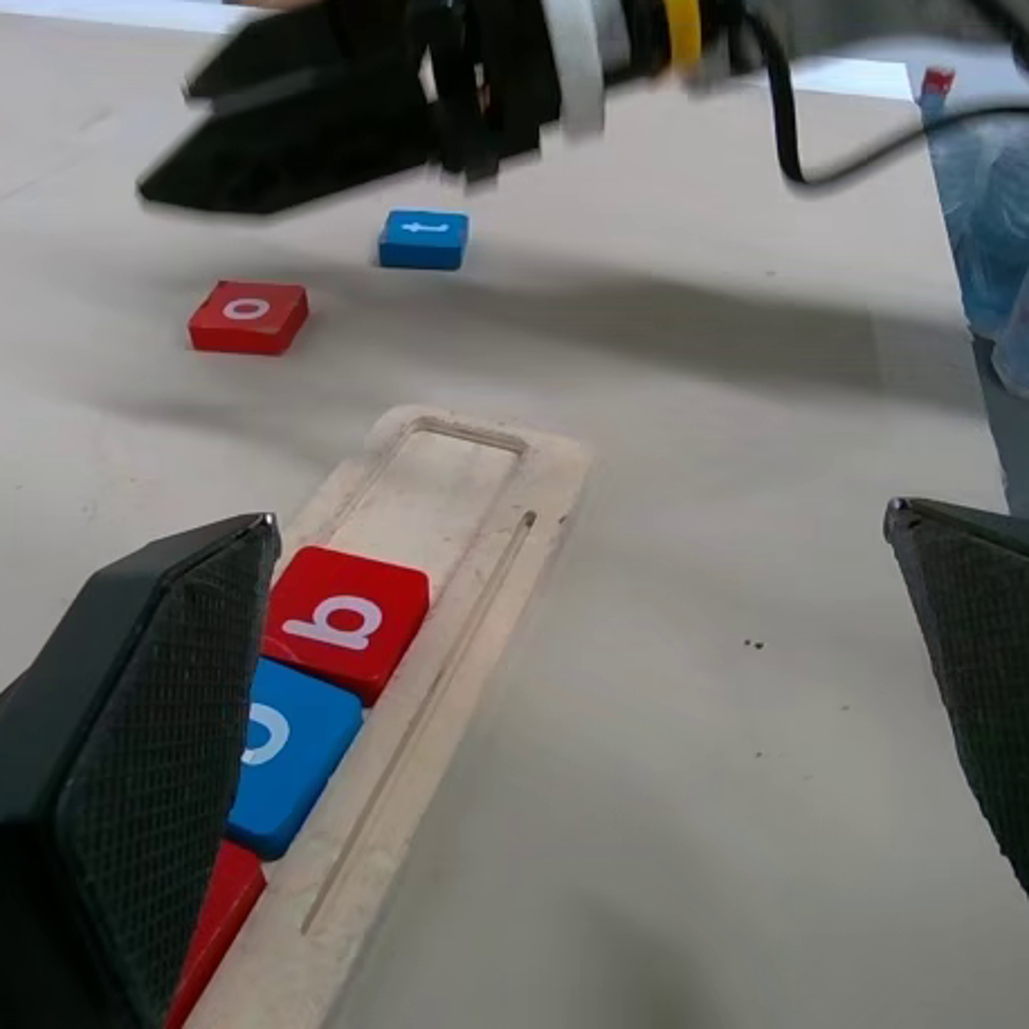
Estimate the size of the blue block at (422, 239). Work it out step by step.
Real size ≈ 3.3 cm
Endpoints: (378, 237), (466, 242)
Size in the image = √((466 − 378)² + (242 − 237)²) = 88 px
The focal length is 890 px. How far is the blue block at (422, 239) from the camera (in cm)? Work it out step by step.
Distance from the camera = focal length × real size ÷ size in the image = 890 × 3.3 ÷ 88 = 33.4 cm
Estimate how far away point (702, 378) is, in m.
0.28
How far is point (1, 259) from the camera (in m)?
0.33
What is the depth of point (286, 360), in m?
0.28
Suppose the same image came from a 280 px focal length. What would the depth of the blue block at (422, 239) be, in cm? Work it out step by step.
Distance from the camera = focal length × real size ÷ size in the image = 280 × 3.3 ÷ 88 = 10.5 cm
